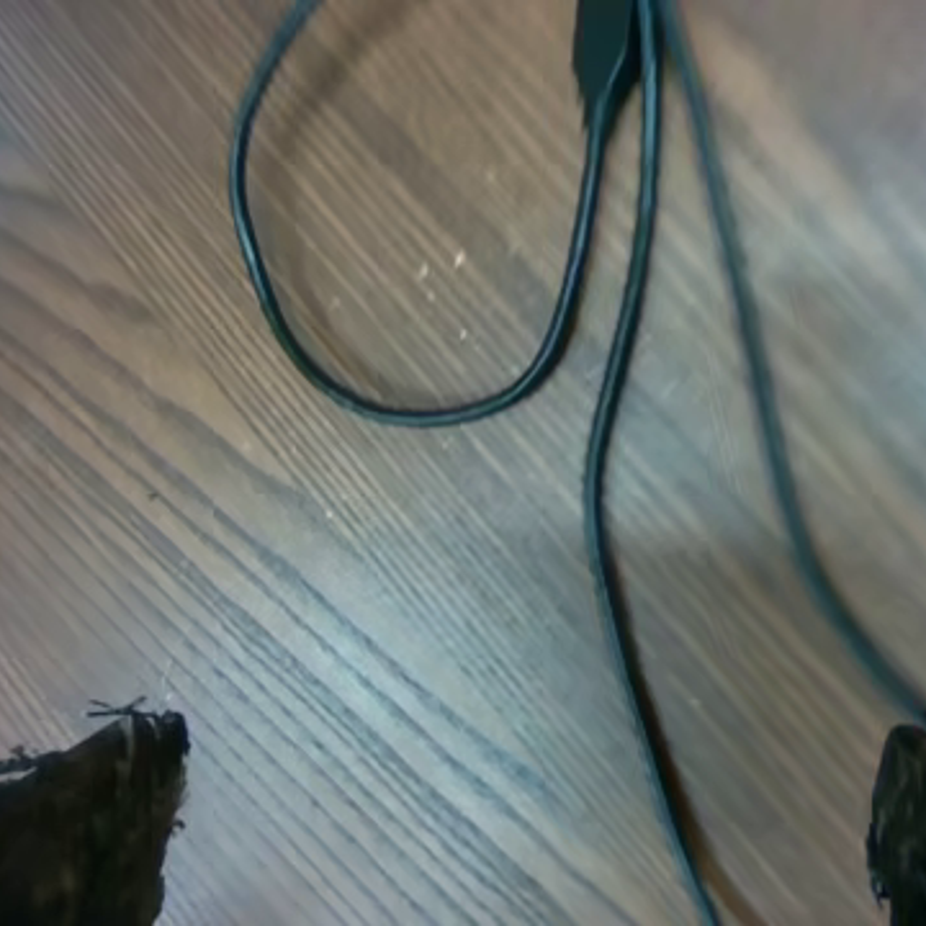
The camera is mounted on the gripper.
What two moves in the plane normal to the approach direction would put the TCP in line with the black plug @ (613, 81), in cm? Answer in JSON. Positive means left and down. -> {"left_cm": -1.8, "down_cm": -7.1}
